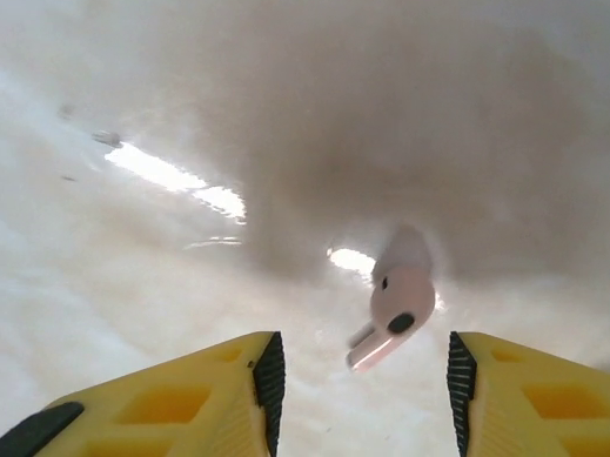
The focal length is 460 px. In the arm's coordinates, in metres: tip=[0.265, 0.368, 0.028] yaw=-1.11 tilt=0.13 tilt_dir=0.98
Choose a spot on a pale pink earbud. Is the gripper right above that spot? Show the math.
Pale pink earbud: at (402, 303)
Spot straight below the gripper: (370, 323)
Gap right in the image ≈ 0.007 m
Gap up in the image ≈ 0.008 m
Image right, in the arm's axes = (cos(yaw), sin(yaw)) = (cos(-1.11), sin(-1.11)) = (0.445, -0.896)
Image up, in the arm's axes = (-sin(yaw), cos(yaw)) = (0.896, 0.445)
Move = gap right × image right + gap up × image up = 0.007 × (0.445, -0.896) + 0.008 × (0.896, 0.445) = (0.010, -0.003) m
New position = tip + move = (0.265, 0.368) + (0.010, -0.003) = (0.275, 0.365) m
Length of the move = √(0.010² + (-0.003)²) = 0.010 m
Lined up (within 0.02 m)? 0.010 < 0.02, so yes
